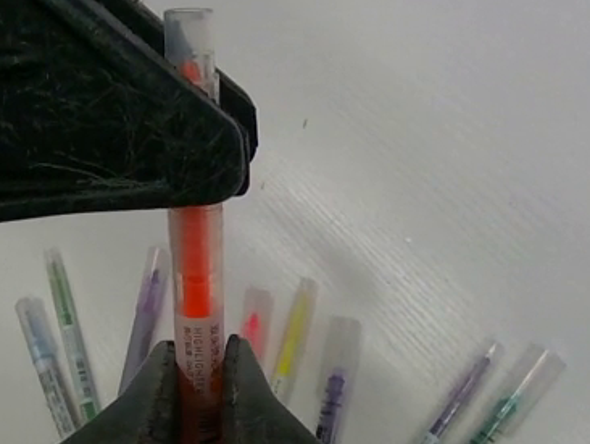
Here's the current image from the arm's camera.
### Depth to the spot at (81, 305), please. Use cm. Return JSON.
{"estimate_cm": 37}

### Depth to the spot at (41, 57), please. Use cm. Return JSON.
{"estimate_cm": 9}

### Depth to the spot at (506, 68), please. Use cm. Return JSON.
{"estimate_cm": 35}

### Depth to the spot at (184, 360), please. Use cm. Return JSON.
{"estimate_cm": 12}

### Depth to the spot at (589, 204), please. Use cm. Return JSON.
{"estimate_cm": 32}

